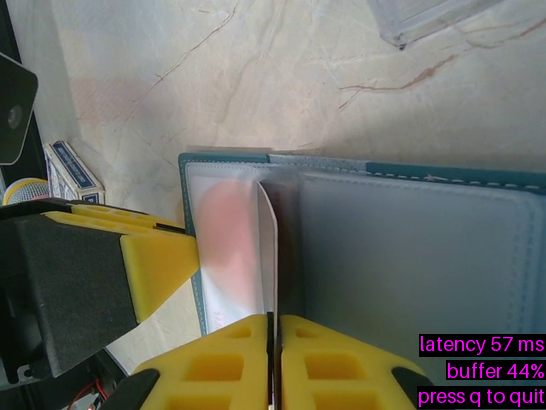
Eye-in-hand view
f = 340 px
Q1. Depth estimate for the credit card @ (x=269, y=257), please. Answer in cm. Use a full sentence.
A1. The credit card @ (x=269, y=257) lies at roughly 12.4 centimeters from the camera.

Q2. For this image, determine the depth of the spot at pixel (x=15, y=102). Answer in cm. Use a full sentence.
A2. The spot at pixel (x=15, y=102) lies at roughly 14.5 centimeters from the camera.

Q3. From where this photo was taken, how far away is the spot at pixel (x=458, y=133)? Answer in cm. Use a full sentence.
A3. Measured from the camera, the spot at pixel (x=458, y=133) is 7.5 centimeters away.

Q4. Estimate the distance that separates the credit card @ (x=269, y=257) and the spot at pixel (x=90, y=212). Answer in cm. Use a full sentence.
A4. The 3D distance between the credit card @ (x=269, y=257) and the spot at pixel (x=90, y=212) comes to 9.1 centimeters.

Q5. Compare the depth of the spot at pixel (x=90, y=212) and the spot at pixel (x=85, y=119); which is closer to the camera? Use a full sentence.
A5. From the camera's viewpoint, the closer of the spot at pixel (x=90, y=212) and the spot at pixel (x=85, y=119) is the spot at pixel (x=90, y=212).

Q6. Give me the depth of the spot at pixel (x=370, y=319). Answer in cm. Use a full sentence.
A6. The range from the camera to the spot at pixel (x=370, y=319) is 10.0 centimeters.

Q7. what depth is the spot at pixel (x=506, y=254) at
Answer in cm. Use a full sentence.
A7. The image puts the spot at pixel (x=506, y=254) at a depth of 7.1 centimeters.

